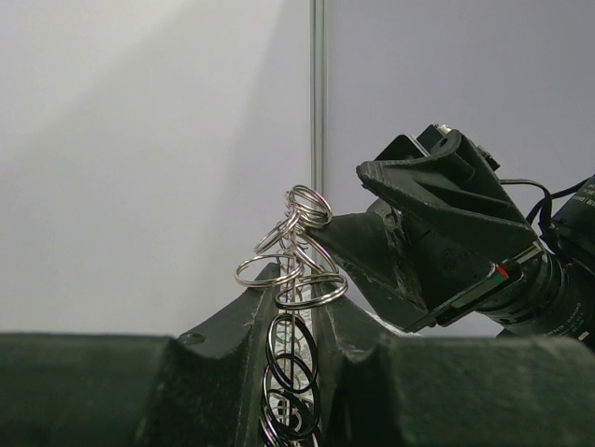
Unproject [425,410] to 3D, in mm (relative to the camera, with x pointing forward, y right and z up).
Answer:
(30, 11, -16)

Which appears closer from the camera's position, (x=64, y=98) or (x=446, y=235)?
(x=446, y=235)

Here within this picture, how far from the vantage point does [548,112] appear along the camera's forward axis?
0.599 metres

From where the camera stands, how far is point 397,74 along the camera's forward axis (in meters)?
0.774

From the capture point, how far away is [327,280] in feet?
0.412

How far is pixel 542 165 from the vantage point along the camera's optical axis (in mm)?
624

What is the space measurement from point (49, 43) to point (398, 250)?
609mm

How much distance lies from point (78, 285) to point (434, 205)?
664 millimetres

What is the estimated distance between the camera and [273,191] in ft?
2.958

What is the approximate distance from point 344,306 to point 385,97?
788 mm

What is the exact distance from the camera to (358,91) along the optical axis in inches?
33.48

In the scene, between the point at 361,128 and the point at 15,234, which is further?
the point at 361,128

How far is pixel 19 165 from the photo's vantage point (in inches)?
21.20

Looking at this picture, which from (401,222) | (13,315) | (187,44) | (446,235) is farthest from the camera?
(187,44)

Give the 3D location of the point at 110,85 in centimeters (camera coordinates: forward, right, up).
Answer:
(60.3, -31.0, 22.9)

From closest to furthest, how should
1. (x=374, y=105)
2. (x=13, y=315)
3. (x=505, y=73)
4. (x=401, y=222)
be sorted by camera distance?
(x=401, y=222)
(x=13, y=315)
(x=505, y=73)
(x=374, y=105)

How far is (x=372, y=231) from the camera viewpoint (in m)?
0.189

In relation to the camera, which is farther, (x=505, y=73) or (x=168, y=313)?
(x=168, y=313)

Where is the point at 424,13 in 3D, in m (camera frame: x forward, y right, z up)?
(0.707, 0.249, 0.411)

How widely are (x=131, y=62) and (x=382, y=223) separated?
0.597 metres

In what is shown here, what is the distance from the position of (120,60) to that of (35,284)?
0.394 m

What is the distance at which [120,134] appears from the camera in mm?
628

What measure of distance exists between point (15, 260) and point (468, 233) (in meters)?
0.653
